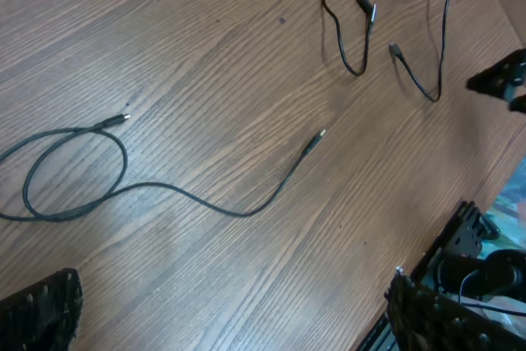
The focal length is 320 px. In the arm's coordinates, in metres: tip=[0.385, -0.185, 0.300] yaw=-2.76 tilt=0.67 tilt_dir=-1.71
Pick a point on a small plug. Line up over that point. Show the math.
Small plug: at (318, 136)
Spot straight below the gripper: (143, 229)
Gap right in the image ≈ 0.247 m
Gap up in the image ≈ 0.136 m
Image right, in the arm's axes = (cos(yaw), sin(yaw)) = (cos(-2.76), sin(-2.76)) = (-0.928, -0.372)
Image up, in the arm's axes = (-sin(yaw), cos(yaw)) = (0.372, -0.928)
Move = gap right * image right + gap up * image up = 0.247 * (-0.928, -0.372) + 0.136 * (0.372, -0.928) = (-0.179, -0.218) m
Goal = tip + move = (0.385, -0.185) + (-0.179, -0.218) = (0.206, -0.403) m
Length of the move = sqrt((-0.179)^2 + (-0.218)^2) = 0.282 m
Already lined up (within 0.02 m)? 0.282 >= 0.02, so no
